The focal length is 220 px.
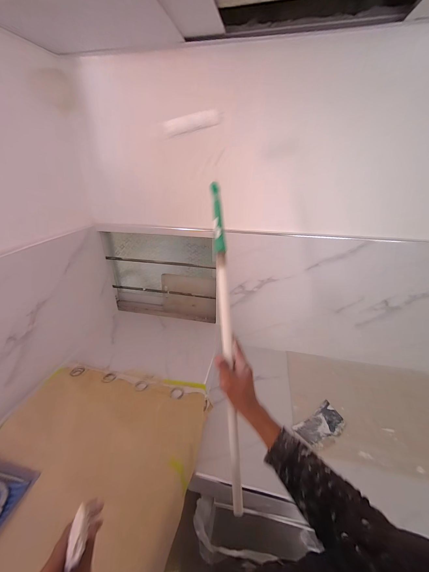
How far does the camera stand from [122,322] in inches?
49.48

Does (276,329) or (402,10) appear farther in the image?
(276,329)

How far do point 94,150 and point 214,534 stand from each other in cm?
194.8

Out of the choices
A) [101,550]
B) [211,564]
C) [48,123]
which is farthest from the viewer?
[211,564]

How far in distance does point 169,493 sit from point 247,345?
688 millimetres

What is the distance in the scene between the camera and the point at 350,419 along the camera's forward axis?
37.74 inches

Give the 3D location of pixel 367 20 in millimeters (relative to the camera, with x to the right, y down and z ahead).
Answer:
(441, -765, 644)

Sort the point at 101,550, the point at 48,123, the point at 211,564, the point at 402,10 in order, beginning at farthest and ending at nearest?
the point at 211,564 → the point at 48,123 → the point at 402,10 → the point at 101,550

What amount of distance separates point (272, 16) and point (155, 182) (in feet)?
2.179

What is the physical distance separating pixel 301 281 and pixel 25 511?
1.106 m

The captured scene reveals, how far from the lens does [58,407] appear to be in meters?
0.768

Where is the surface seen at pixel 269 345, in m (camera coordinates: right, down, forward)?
(0.273, 0.299, 1.119)

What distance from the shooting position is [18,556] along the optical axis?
48.1 cm

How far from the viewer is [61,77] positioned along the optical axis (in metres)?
0.824

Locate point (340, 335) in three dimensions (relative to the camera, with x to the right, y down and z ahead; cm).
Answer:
(58.7, 23.2, 104.5)

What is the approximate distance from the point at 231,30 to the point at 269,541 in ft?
6.912

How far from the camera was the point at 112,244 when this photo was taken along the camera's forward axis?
134.5 centimetres

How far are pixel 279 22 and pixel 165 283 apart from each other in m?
1.124

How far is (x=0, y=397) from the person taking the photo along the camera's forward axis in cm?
73.6

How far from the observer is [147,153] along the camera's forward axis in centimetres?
98.6

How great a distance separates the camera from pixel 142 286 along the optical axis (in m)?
1.450

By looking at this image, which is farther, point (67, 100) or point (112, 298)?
point (112, 298)
